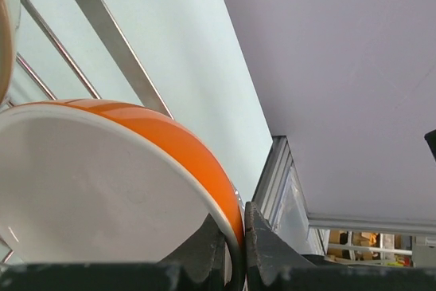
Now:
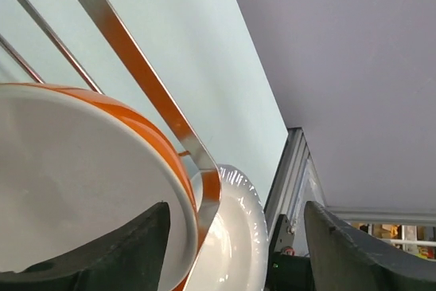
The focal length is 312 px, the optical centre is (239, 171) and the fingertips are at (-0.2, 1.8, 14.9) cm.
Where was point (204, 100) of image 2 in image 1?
[192, 102]
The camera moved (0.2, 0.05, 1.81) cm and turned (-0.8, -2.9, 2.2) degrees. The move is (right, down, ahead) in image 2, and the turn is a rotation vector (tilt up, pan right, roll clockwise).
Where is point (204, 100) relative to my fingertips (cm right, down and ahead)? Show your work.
Match in image 1: (192, 102)
Lens distortion: small
With the camera's turn undone = (192, 102) rotated by (0.8, 2.9, -2.2) degrees = (205, 99)
Disparity in x = 205 - 204 = 1 px, too small to triangulate
Depth: about 37.2 cm
Right of the camera = (x - centre x) * depth / focal length = (204 - 239) * 37.2 / 312 = -4.2 cm
Down from the camera = (y - centre y) * depth / focal length = (100 - 171) * 37.2 / 312 = -8.5 cm
Offset = (right, down, depth) - fingertips = (-4.2, -8.5, 37.2) - (-0.2, 1.8, 14.9) = (-4.0, -10.3, 22.3) cm
Would the fingertips close on that exact spot? no
